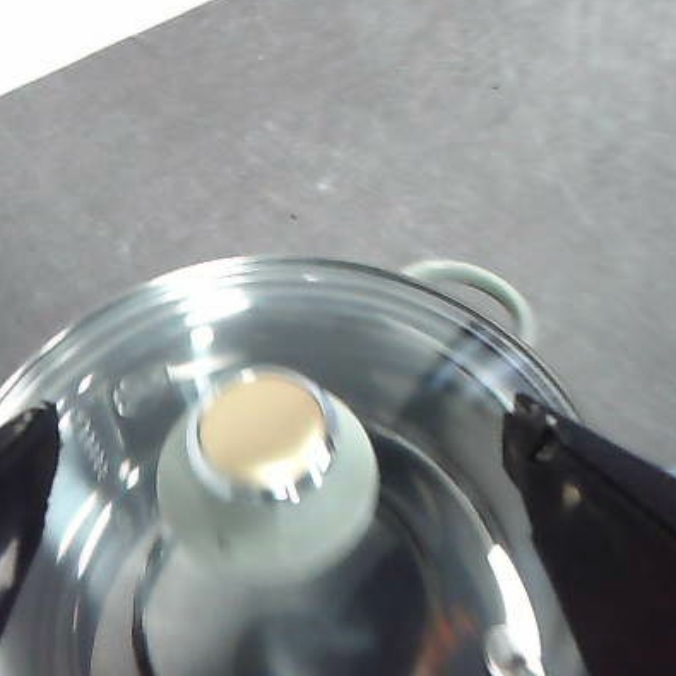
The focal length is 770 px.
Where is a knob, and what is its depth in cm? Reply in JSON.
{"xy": [264, 454], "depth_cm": 22.9}
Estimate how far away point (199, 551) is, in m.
0.240
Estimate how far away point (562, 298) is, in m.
0.500
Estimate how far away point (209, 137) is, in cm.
62.2
